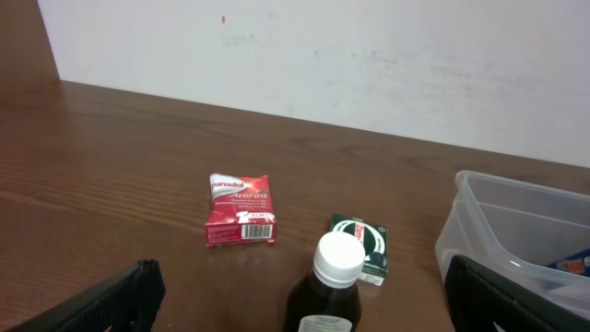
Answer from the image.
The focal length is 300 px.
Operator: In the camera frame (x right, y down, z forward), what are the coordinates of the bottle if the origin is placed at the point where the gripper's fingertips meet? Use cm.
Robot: (1.8, 5.0, 9.1)
